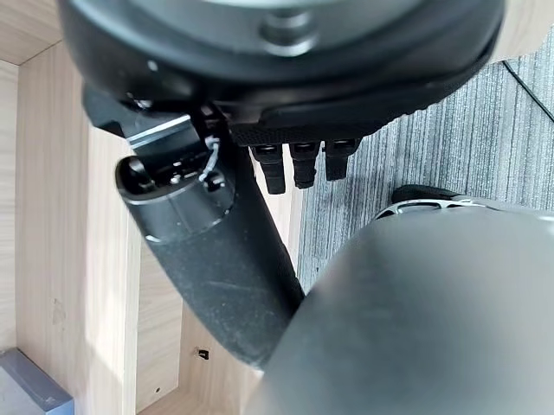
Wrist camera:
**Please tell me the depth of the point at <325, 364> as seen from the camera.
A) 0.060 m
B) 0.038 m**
A

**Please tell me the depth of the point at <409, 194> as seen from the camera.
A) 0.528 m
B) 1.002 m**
A

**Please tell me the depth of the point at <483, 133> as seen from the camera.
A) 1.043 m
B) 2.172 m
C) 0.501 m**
C

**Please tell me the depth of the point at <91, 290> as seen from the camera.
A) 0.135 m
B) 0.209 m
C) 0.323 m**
C

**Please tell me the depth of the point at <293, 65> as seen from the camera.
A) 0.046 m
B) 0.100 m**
A

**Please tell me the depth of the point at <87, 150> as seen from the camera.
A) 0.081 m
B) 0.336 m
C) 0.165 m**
B

